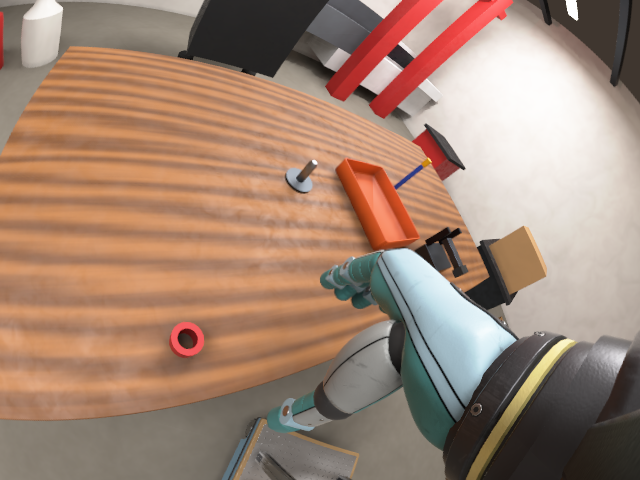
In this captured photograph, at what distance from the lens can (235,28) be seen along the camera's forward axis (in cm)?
143.7

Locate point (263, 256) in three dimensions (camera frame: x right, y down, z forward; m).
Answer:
(-0.097, 0.028, 0.446)

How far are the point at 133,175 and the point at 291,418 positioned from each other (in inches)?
17.15

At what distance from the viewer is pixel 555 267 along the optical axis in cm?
283.9

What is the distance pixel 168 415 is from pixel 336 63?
4.148 metres

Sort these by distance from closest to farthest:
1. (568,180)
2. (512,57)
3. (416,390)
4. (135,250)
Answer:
(416,390) → (135,250) → (568,180) → (512,57)

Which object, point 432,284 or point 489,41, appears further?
point 489,41

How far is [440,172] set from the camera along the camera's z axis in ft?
11.852

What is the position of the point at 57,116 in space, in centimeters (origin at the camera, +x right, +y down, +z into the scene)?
(-51.1, -24.0, 28.5)

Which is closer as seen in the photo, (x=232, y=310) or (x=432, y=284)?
(x=432, y=284)

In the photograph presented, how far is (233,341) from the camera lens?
0.343 meters

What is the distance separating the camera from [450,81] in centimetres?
399.0

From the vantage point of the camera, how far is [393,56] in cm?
344.5

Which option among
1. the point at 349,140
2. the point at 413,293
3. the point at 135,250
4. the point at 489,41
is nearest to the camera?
the point at 413,293

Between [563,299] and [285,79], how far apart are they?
16.431 ft

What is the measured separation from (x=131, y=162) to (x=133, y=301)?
0.246 meters

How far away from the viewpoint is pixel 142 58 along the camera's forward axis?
482 mm

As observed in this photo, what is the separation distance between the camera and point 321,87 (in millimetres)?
3265

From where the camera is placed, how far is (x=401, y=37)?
2556mm

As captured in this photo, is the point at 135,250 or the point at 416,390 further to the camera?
the point at 135,250

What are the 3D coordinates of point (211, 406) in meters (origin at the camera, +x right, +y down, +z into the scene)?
(-0.464, 0.712, 0.901)

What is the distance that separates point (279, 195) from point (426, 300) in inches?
18.93

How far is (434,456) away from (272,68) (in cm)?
339.7
